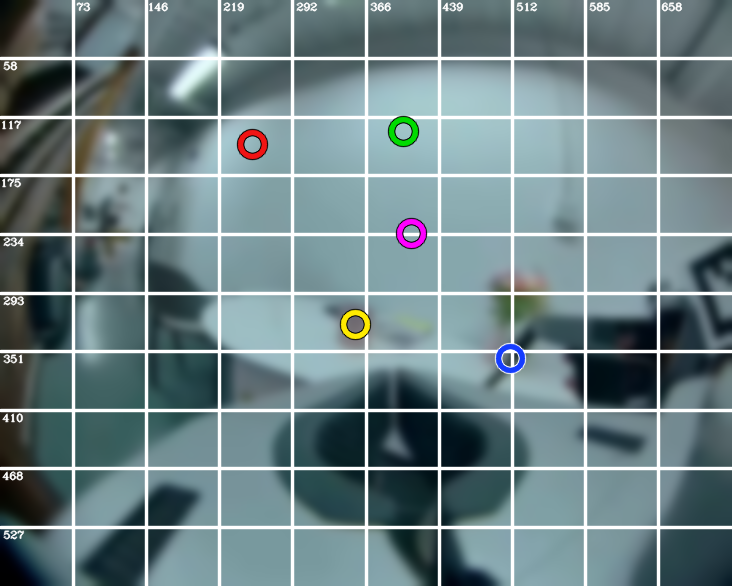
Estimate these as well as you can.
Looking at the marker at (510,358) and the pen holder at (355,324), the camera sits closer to the marker.
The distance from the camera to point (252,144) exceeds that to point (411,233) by 59.1 centimeters.
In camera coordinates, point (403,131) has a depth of 85.8 centimeters.
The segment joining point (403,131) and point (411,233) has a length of 56.9 centimeters.
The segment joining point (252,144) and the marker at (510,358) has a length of 219.5 centimeters.
